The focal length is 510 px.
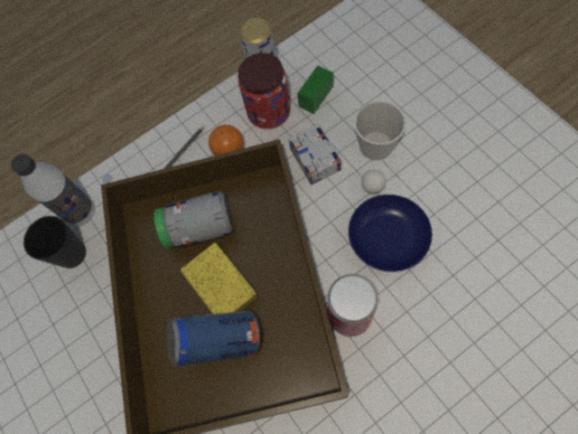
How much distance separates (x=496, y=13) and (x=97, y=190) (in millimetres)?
1621

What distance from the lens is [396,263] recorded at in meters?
0.795

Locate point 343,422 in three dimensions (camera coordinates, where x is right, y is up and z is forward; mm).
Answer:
(77, -292, 726)

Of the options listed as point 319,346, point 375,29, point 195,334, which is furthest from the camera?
point 375,29

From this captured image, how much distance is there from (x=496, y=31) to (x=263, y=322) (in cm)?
155.4

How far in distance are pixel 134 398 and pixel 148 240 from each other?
0.257 meters

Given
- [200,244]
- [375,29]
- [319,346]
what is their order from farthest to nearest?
[375,29], [200,244], [319,346]

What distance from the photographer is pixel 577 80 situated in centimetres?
174.6

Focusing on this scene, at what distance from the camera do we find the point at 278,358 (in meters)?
0.763

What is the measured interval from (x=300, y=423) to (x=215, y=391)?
0.132 m

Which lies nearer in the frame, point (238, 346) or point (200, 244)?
point (238, 346)

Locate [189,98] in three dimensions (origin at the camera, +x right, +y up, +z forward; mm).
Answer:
(-366, 435, 1852)

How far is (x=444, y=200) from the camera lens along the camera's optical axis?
0.837m

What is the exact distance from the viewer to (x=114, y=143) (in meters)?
1.807

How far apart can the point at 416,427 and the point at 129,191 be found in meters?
0.570

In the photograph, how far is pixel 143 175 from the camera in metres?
0.814

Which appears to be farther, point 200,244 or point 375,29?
point 375,29

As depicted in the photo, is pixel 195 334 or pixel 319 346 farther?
pixel 319 346

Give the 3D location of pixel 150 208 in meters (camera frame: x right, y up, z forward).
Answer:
(-0.240, 0.015, 0.872)

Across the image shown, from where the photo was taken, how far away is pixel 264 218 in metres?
0.848

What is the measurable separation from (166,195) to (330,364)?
1.293 feet

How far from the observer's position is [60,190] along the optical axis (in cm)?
77.1

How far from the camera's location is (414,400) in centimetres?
73.0
